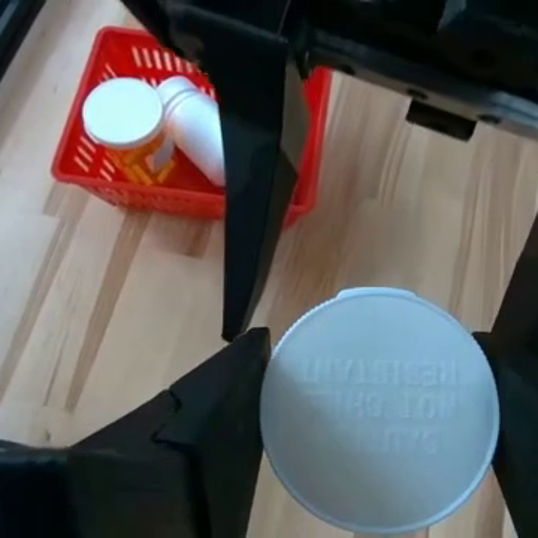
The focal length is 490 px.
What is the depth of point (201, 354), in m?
0.30
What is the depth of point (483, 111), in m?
0.12
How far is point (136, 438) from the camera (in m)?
0.06
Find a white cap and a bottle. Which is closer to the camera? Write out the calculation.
White cap: at (381, 404), depth ≈ 8.9 cm
Bottle: at (192, 117), depth ≈ 31.0 cm
Depths: 8.9 < 31.0
Closer to the camera: white cap
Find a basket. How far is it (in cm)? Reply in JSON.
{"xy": [129, 54], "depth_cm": 32.2}
